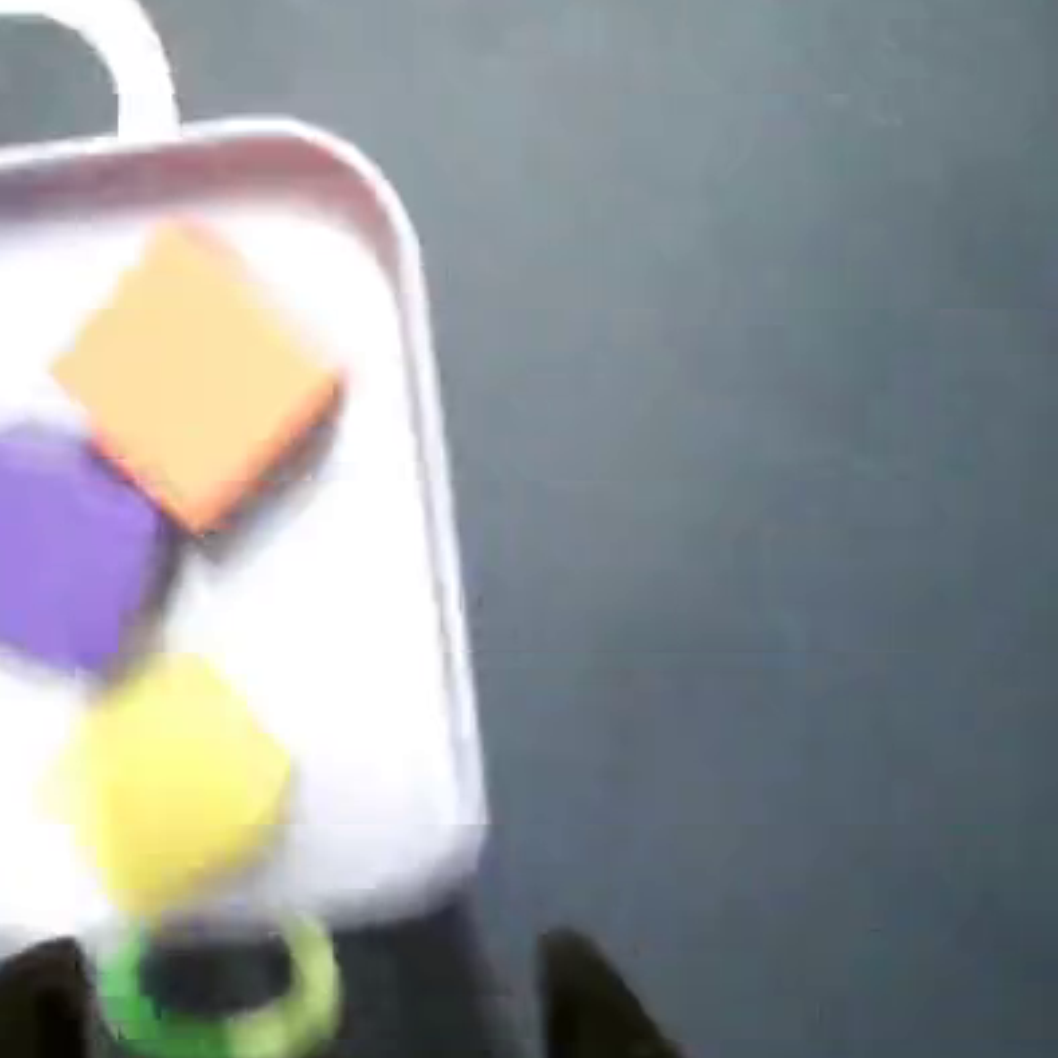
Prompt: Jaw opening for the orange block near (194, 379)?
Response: roughly 3 cm

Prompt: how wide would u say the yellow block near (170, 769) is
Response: roughly 3 cm

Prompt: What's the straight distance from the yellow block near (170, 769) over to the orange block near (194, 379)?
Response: roughly 6 cm

